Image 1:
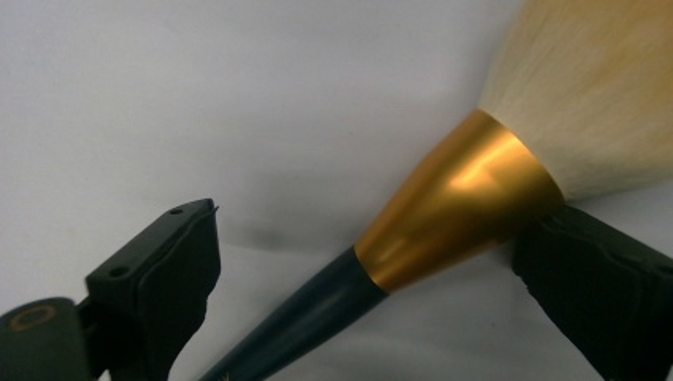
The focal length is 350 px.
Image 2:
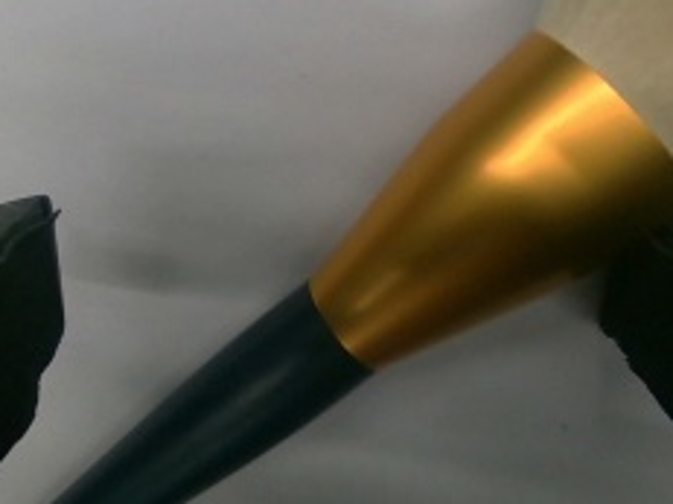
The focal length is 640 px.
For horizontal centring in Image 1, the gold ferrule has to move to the left.
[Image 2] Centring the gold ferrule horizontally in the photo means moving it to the left.
